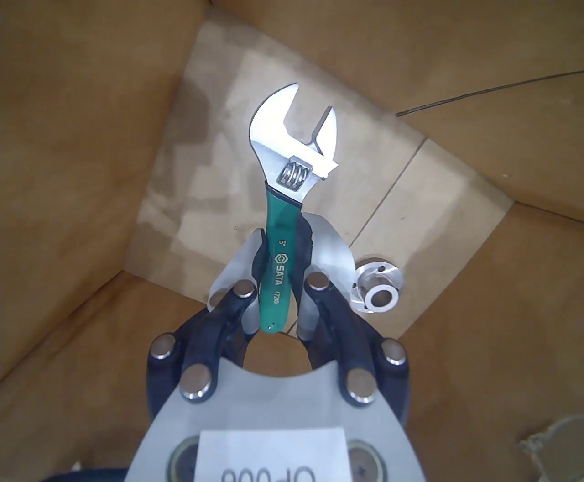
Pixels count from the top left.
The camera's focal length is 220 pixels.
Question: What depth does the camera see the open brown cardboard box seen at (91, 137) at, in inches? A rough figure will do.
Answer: Approximately 4 inches.

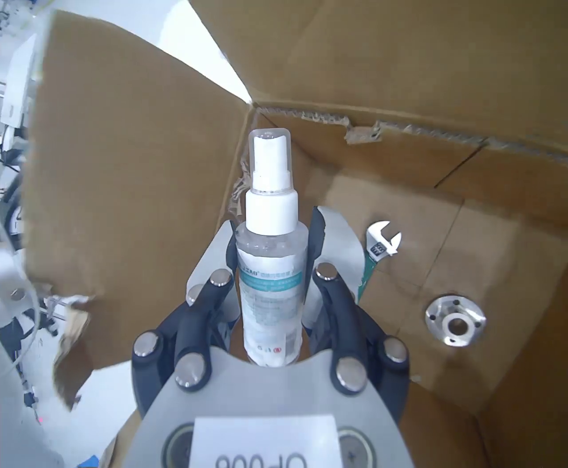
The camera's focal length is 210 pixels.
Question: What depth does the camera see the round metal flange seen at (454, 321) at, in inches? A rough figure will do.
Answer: Approximately 8 inches.

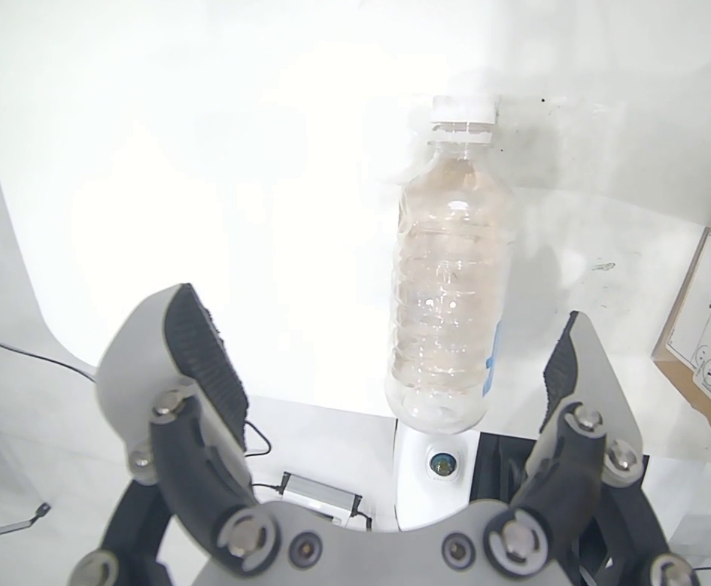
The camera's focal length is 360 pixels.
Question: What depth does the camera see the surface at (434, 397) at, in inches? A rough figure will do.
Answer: Approximately 8 inches.

